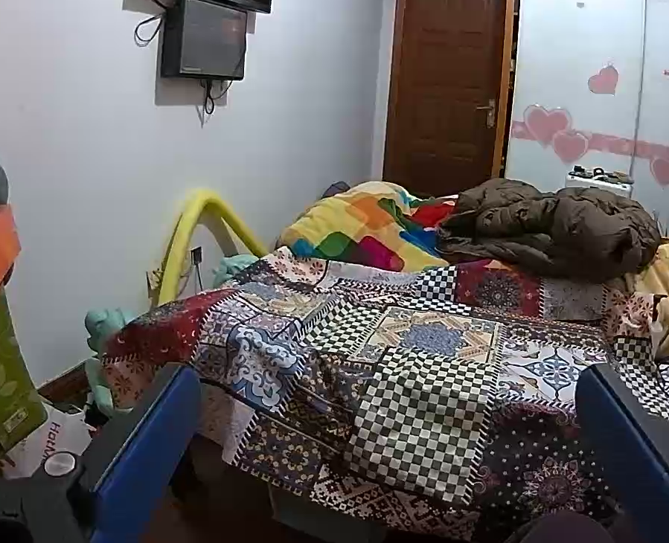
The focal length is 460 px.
Q: The point at (658, 108) is how far from the camera in centimeters? Answer in JSON.
A: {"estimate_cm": 203}
Q: Which of the point at (542, 1) and the brown jacket @ (552, 225) is the camera farther from? Answer in JSON.
A: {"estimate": "point at (542, 1)"}
Q: From where this photo was taken, how far away is the point at (210, 68) in centimeters? Answer in JSON.
A: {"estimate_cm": 151}
Q: Distance from the brown jacket @ (552, 225) to the point at (542, 1) in centimeters? Answer in JSON.
A: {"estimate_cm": 199}
Q: Measure the straight-line distance from the point at (277, 65) to the patchwork quilt @ (411, 355). Report lengths in centimeters. Answer in JSON.
A: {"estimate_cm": 175}
Q: Give me the direct distance from the point at (661, 272) to the point at (210, 68). Report lengths in centimeters. Answer in JSON.
A: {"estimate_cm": 159}
Q: How far from the camera would you say the patchwork quilt @ (411, 355) is in centimeters? Answer in JSON.
A: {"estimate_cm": 76}
